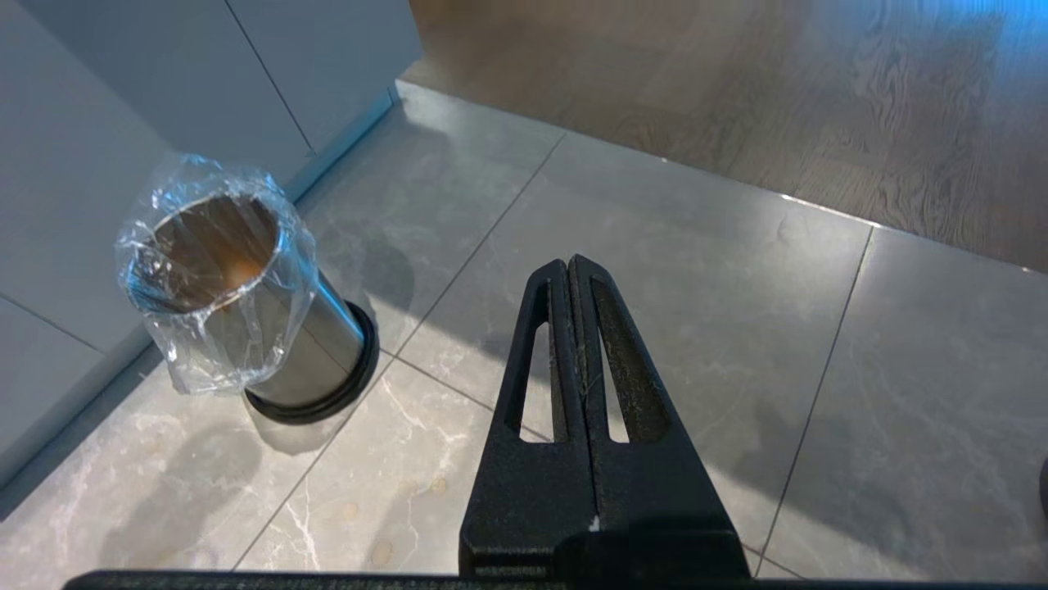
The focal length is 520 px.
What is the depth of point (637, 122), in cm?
105.6
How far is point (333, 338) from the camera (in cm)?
74.5
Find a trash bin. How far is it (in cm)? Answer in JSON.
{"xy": [252, 324], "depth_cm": 59.3}
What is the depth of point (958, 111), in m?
0.98
